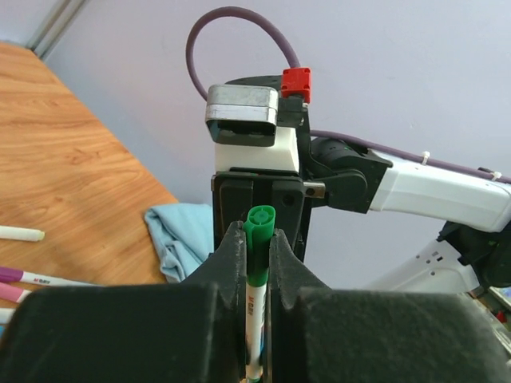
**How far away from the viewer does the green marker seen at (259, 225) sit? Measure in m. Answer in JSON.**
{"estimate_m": 0.124}

